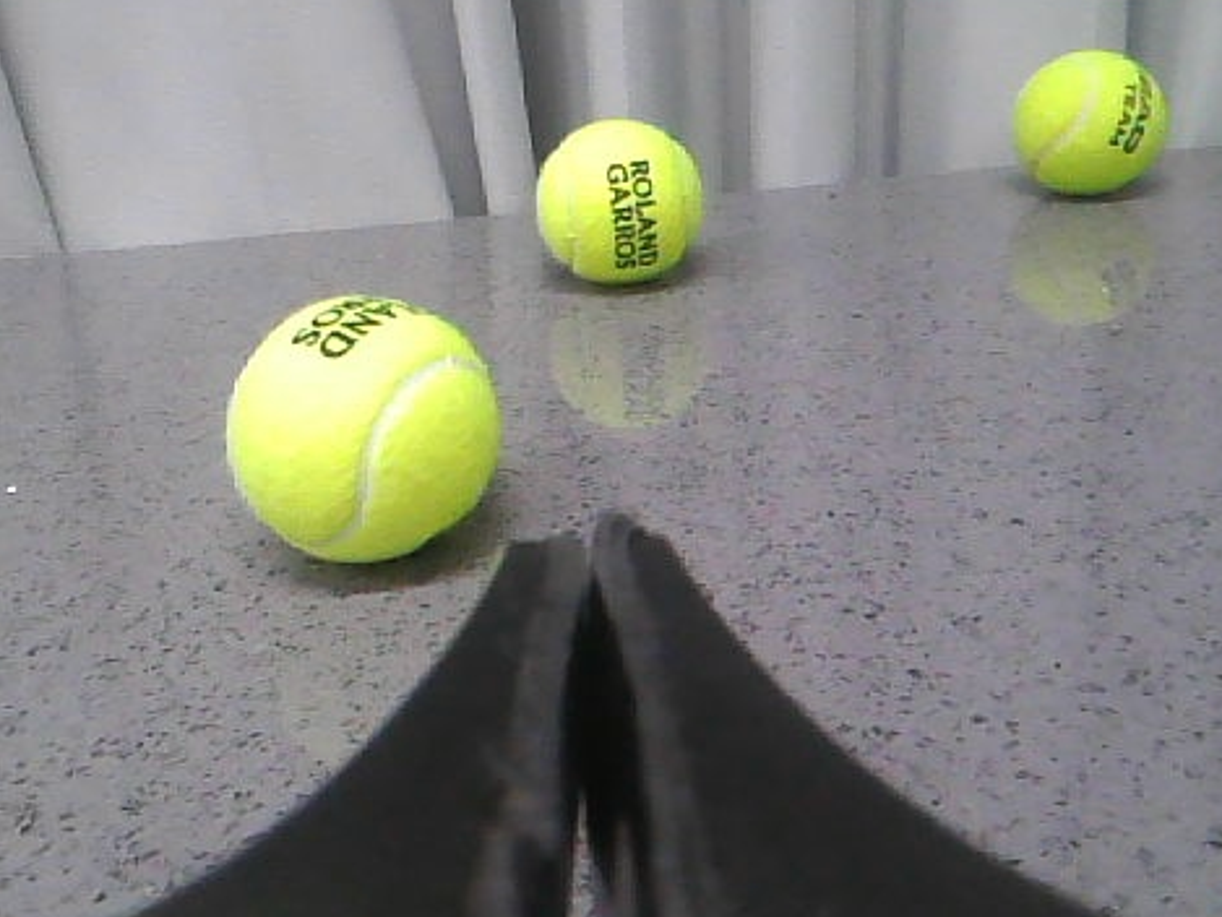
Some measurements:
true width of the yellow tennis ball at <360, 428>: 67 mm.
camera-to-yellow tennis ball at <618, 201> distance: 497 mm.
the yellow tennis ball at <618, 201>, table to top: 62 mm.
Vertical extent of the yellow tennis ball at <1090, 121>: 60 mm.
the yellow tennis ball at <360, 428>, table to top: 65 mm.
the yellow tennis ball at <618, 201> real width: 66 mm.
